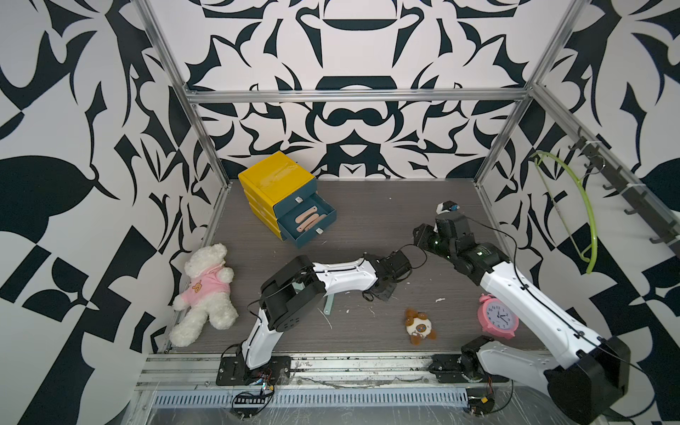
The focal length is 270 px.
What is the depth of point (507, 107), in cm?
99.6
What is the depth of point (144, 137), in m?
0.768
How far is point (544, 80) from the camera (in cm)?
88.7
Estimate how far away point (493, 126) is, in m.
1.058
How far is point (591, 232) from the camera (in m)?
0.677
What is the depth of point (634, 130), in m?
0.615
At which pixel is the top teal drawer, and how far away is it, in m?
(306, 192), 0.907 m
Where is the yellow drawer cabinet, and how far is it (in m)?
(271, 180), 0.933 m
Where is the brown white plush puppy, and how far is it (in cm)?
(419, 324), 80.2 cm
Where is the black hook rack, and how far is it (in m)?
(640, 206), 0.573 m
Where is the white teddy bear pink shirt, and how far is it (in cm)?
(197, 256), 88.1 cm
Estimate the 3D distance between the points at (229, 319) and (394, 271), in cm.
47.2
